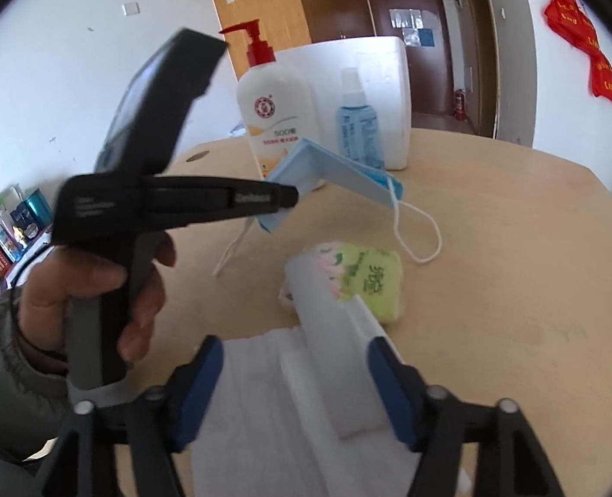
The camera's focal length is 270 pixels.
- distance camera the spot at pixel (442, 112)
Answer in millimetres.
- 3126 millimetres
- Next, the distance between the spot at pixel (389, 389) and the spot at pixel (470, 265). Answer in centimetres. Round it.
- 13 centimetres
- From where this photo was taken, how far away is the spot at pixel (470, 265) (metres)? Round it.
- 0.17 metres
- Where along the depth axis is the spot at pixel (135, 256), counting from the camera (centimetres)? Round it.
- 11 centimetres
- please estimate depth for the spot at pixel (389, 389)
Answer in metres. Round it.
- 0.08 metres
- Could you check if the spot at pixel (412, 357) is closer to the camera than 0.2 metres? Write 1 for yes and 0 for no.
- 1
